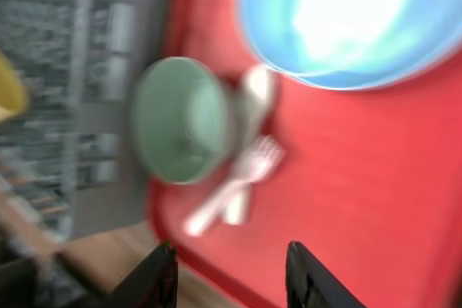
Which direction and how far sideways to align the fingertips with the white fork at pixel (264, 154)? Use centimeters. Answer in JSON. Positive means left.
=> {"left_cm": -2.9}
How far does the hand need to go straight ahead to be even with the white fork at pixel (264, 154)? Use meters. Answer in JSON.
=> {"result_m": 0.187}
